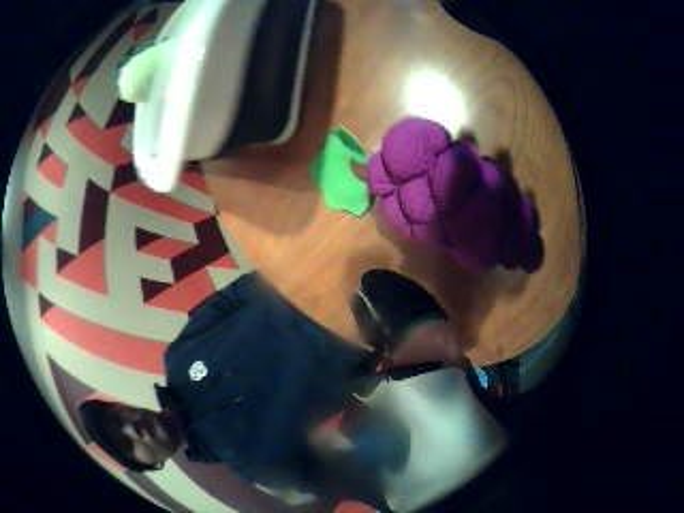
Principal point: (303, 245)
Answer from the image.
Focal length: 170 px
Find the real distance, not the image one, between the spot at pixel (392, 122) and the spot at pixel (261, 184). Use a full sentence.
Answer: A string stretched from the spot at pixel (392, 122) to the spot at pixel (261, 184) would measure 0.150 metres.
Find the real distance, not the image one, between the spot at pixel (311, 180) and the spot at pixel (165, 251). Use a full sentence.
Answer: A string stretched from the spot at pixel (311, 180) to the spot at pixel (165, 251) would measure 1.633 metres.
Find the real distance, not the image one, between the spot at pixel (358, 167) and the spot at pixel (379, 210). Use a full sentence.
Answer: A string stretched from the spot at pixel (358, 167) to the spot at pixel (379, 210) would measure 0.038 metres.
Is distance camera to the spot at pixel (311, 180) smaller than 0.1 metres?
Answer: No
Is the spot at pixel (379, 210) further away from the camera than the spot at pixel (261, 184)?
Answer: No
ok so the spot at pixel (165, 251) and the spot at pixel (392, 122), which one is further away from the camera in this shot
Use a full sentence.
Answer: Of the spot at pixel (165, 251) and the spot at pixel (392, 122), the more remote from the camera is the spot at pixel (165, 251).
how far away is the spot at pixel (358, 167) from the camera in this shot
Use a full sentence.
Answer: The spot at pixel (358, 167) sits 0.119 metres from the camera.
In this image, is the spot at pixel (355, 180) over 0.16 metres away from the camera?
Answer: No
